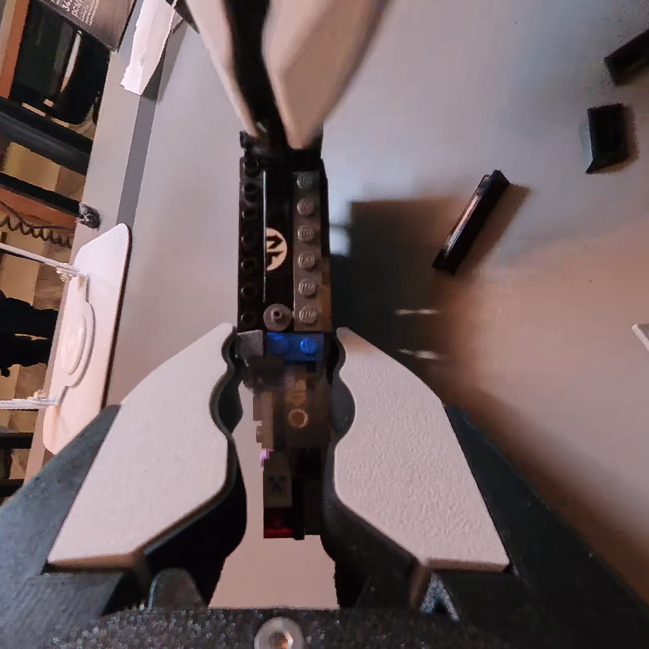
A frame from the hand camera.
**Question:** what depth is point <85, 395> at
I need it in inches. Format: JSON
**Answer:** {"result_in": 13.7}

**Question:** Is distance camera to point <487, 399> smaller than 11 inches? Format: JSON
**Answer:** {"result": true}

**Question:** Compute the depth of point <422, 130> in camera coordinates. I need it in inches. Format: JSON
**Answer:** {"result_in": 6.6}

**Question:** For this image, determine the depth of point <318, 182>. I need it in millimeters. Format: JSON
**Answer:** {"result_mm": 126}

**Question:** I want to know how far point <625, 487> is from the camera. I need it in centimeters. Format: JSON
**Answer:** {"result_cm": 10.1}

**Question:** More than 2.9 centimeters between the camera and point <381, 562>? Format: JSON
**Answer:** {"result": true}

